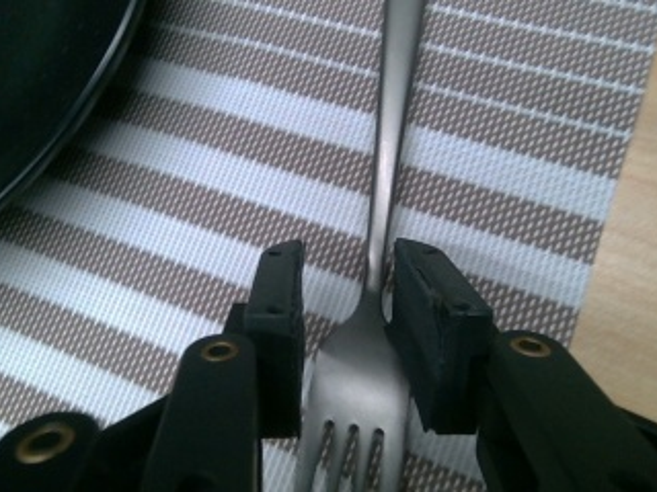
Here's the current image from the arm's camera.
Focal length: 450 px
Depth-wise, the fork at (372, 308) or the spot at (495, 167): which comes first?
fork at (372, 308)
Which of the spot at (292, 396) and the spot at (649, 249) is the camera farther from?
spot at (649, 249)
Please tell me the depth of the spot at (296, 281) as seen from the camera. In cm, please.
8.1
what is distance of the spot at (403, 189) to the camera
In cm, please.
11.9
